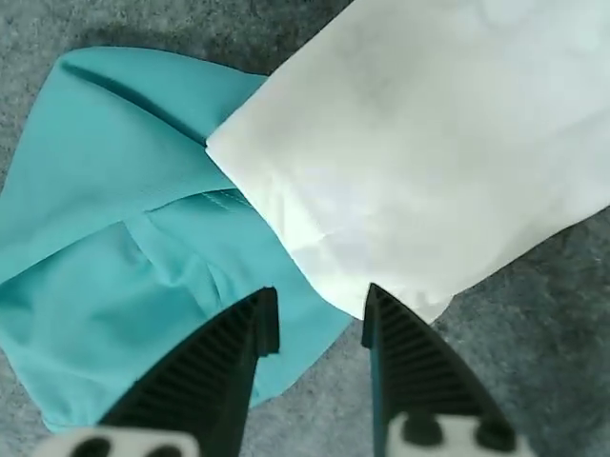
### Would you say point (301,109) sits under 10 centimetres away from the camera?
No

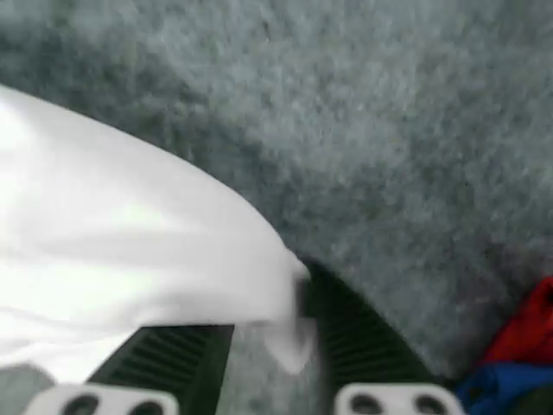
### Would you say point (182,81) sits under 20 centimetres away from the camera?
Yes

